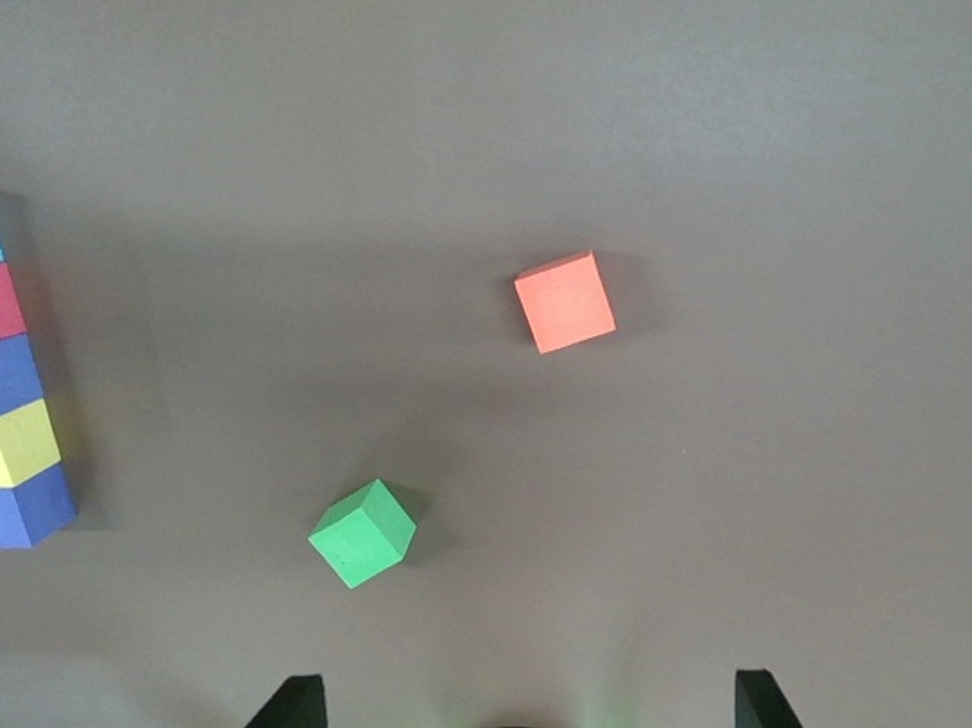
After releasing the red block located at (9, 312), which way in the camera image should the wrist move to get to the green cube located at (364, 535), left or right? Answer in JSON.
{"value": "right"}
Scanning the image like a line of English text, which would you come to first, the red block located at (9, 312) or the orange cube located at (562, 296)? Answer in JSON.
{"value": "the red block"}
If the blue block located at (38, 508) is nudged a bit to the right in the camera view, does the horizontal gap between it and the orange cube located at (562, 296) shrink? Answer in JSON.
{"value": "yes"}
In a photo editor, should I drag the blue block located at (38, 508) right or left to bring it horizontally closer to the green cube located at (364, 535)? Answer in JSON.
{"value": "right"}
